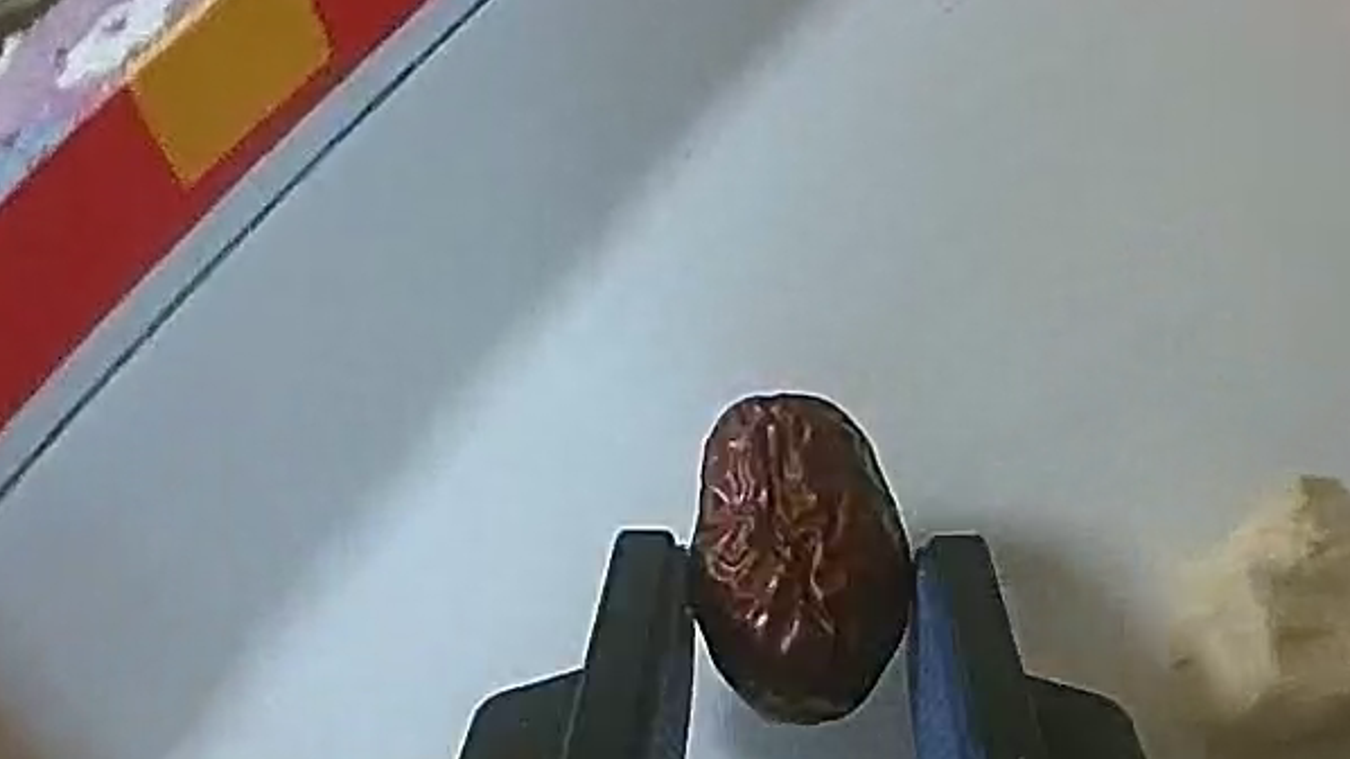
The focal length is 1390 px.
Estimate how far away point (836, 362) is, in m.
0.152
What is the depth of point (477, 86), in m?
0.169
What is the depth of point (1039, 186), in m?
0.167
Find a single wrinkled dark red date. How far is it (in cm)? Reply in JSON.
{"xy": [800, 552], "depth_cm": 11.7}
